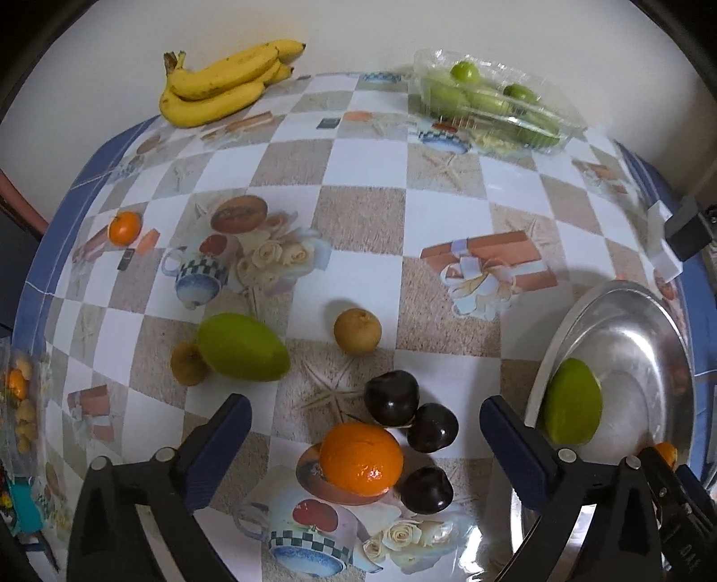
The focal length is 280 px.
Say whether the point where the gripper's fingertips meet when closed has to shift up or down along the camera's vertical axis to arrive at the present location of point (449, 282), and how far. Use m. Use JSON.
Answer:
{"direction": "up", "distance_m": 0.056}

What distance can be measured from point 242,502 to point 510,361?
0.190 meters

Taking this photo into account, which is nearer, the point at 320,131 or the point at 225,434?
the point at 225,434

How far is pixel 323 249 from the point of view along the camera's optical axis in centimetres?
18.2

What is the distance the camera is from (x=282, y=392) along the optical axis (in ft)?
0.506

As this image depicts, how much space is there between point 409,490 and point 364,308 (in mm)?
108

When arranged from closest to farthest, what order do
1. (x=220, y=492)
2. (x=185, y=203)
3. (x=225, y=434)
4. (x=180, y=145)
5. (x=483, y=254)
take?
(x=225, y=434)
(x=220, y=492)
(x=483, y=254)
(x=185, y=203)
(x=180, y=145)

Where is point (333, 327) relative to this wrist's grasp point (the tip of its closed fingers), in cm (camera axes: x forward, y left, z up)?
(3.5, 1.8, 2.7)

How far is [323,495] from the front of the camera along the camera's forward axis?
0.133 m

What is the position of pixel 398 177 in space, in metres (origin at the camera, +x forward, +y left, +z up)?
(0.200, -0.028, 0.110)

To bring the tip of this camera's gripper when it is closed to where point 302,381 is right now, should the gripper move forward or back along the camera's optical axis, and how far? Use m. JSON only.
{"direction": "forward", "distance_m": 0.026}

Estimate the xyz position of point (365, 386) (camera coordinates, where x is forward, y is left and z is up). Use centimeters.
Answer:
(13.7, -0.1, -3.6)

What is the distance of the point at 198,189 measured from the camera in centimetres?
21.2

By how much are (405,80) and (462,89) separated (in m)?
0.136

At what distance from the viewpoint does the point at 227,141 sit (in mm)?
234

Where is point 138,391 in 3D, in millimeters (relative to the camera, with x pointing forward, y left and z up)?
(154, 173, -59)

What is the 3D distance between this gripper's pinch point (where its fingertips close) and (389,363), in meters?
0.032

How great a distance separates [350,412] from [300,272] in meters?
0.094

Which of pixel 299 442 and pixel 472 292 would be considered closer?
pixel 299 442

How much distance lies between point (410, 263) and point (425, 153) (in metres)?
0.117

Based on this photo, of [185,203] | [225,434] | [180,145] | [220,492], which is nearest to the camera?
[225,434]

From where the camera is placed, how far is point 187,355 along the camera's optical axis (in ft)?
0.465

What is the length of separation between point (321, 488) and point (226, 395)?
0.082 m

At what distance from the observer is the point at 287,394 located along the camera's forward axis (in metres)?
0.154

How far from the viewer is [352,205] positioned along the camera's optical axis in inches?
7.61

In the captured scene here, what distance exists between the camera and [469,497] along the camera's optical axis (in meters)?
0.129
